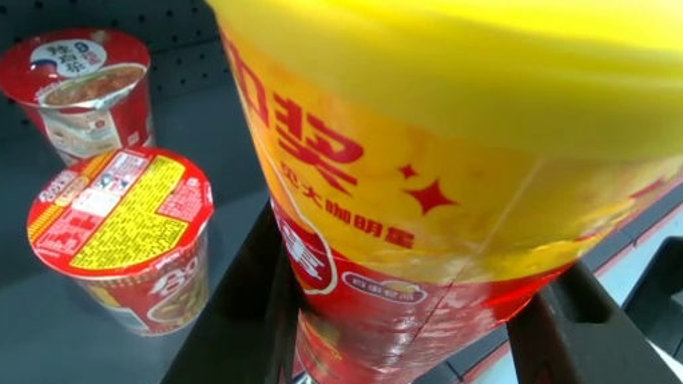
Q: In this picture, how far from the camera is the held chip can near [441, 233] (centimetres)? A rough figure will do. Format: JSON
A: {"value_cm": 5}
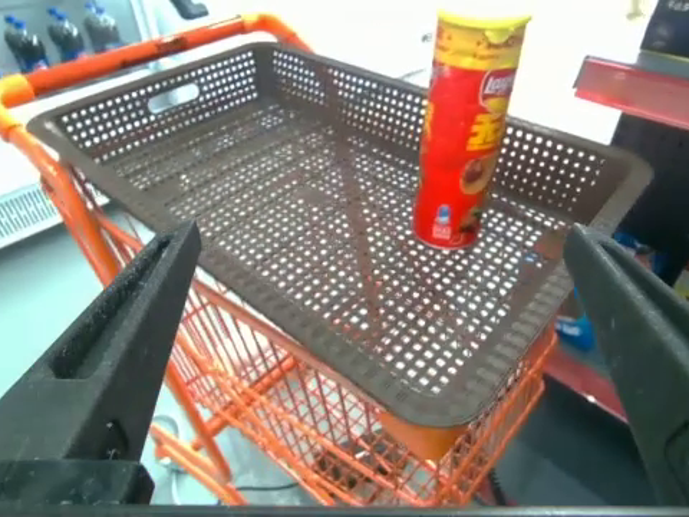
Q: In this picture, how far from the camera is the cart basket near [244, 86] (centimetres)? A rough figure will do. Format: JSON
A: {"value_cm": 65}
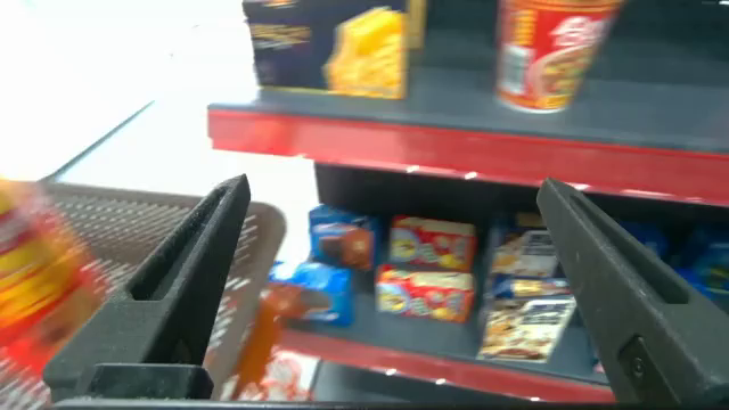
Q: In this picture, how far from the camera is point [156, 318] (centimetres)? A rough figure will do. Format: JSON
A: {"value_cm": 7}
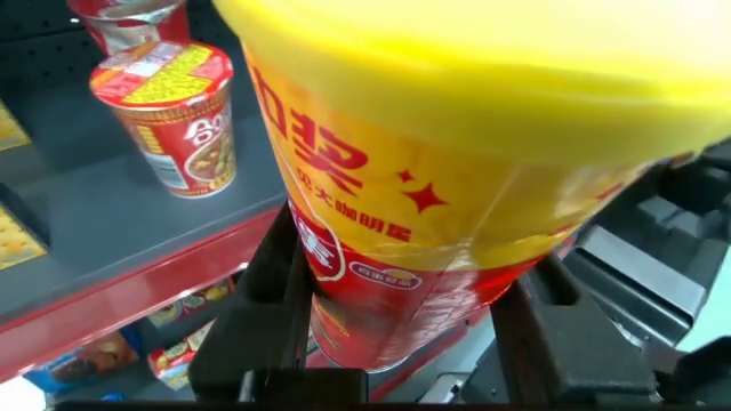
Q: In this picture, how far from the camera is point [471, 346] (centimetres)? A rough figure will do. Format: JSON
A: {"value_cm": 109}
